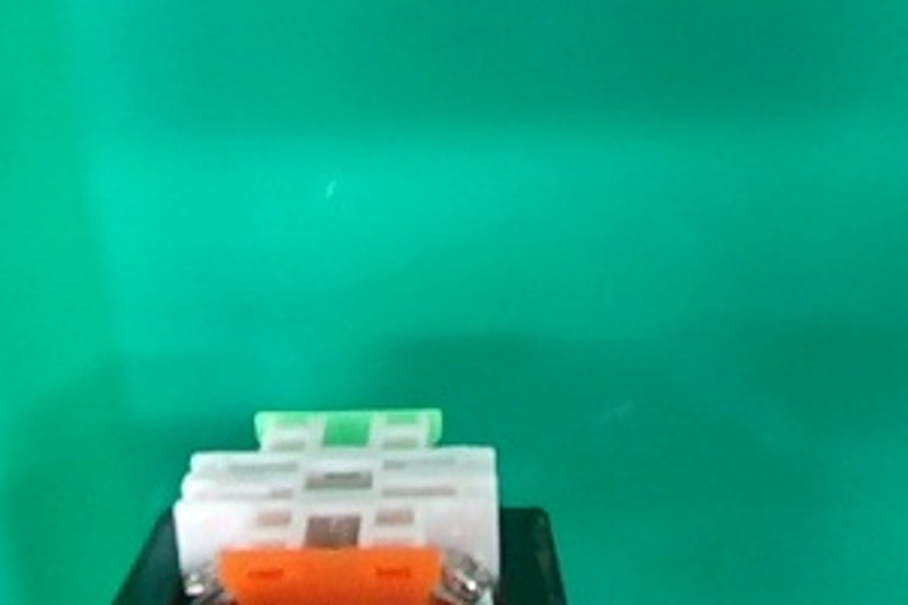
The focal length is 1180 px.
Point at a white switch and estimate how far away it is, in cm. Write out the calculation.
Pixel: (337, 497)
Edges: (183, 490), (495, 493)
Apparent size = sqrt((495 - 183)^2 + (493 - 490)^2) = 312 px
True size: about 3.7 cm
Depth = focal length * true size / apparent size = 1180 * 3.7 / 312 = 14.0 cm
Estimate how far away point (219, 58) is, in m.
0.182
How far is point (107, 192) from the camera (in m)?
0.189
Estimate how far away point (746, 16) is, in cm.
17.7
